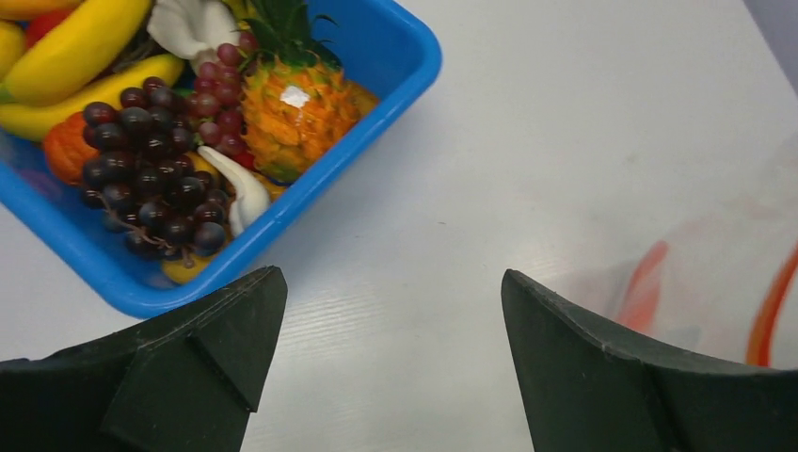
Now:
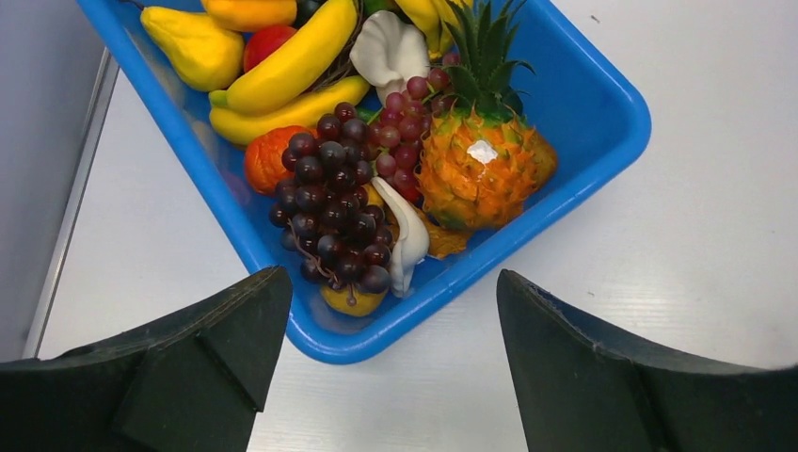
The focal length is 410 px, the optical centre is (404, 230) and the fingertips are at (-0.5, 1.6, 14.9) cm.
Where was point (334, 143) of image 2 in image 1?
[137, 109]
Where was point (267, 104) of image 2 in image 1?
[59, 88]
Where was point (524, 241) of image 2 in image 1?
[346, 163]
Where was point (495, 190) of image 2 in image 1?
[316, 131]
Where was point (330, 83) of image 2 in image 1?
[134, 61]
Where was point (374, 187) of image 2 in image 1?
[200, 156]
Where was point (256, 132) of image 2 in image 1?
[53, 121]
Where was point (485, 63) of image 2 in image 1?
[280, 15]
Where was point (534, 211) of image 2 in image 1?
[349, 136]
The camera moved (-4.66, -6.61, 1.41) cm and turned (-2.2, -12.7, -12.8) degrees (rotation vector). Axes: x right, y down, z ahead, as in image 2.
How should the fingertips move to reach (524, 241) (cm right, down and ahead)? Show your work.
Match in image 1: (346, 163)
Lens distortion: small
With the camera's turn undone = (346, 163) rotated by (2.2, 12.7, 12.8) degrees = (455, 146)
Disparity in y = 146 − 241 = -95 px
Pixels from centre = 146 − 230 = -84 px
Depth = (focal length × move down − pixels from centre × move ahead) ÷ disparity = (410 × (-6.61) − (-84) × 1.41) ÷ (-95) = (-2710.1 − (-118.44)) ÷ (-95) = -2591.66 ÷ (-95) = 27.3 cm
Right of the camera = (x − centre x) × depth ÷ focal length = (524 − 404) × 27.3 ÷ 410 = 8.0 cm
Down from the camera = (y − centre y) × depth ÷ focal length = (241 − 230) × 27.3 ÷ 410 = 0.7 cm
From the fingertips = (right, down, depth) − fingertips = (8.0, 0.7, 27.3) − (-0.5, 1.6, 14.9) = (8.5, -0.9, 12.4) cm
Between the fingers? no
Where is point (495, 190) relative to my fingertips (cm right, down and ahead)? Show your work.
Match in image 1: (316, 131)
Lens distortion: small
With the camera's turn undone = (316, 131) rotated by (2.2, 12.7, 12.8) degrees = (433, 109)
Disparity in y = 109 − 190 = -81 px
Pixels from centre = 109 − 230 = -121 px
Depth = (focal length × move down − pixels from centre × move ahead) ÷ disparity = (410 × (-6.61) − (-121) × 1.41) ÷ (-81) = (-2710.1 − (-170.61)) ÷ (-81) = -2539.49 ÷ (-81) = 31.4 cm
Right of the camera = (x − centre x) × depth ÷ focal length = (495 − 404) × 31.4 ÷ 410 = 7.0 cm
Down from the camera = (y − centre y) × depth ÷ focal length = (190 − 230) × 31.4 ÷ 410 = -3.1 cm
From the fingertips = (right, down, depth) − fingertips = (7.0, -3.1, 31.4) − (-0.5, 1.6, 14.9) = (7.5, -4.7, 16.5) cm
Between the fingers? no
